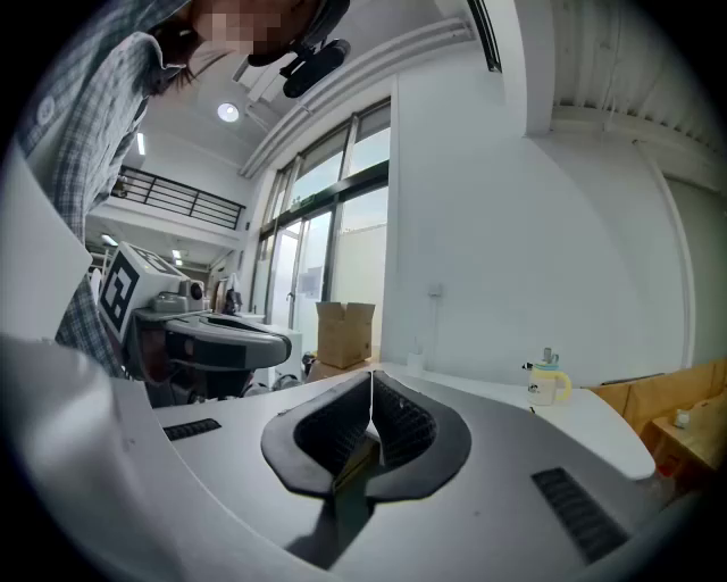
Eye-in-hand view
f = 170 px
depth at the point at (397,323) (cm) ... 116
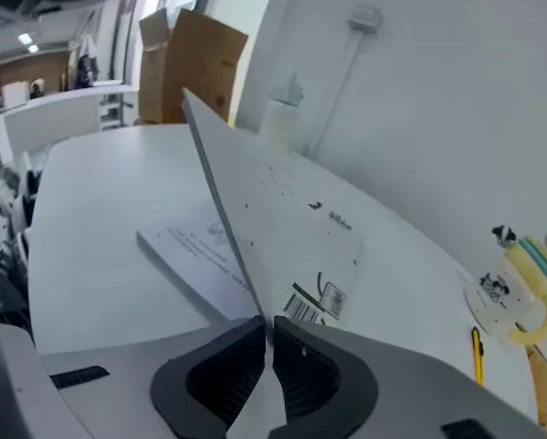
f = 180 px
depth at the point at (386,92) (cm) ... 42
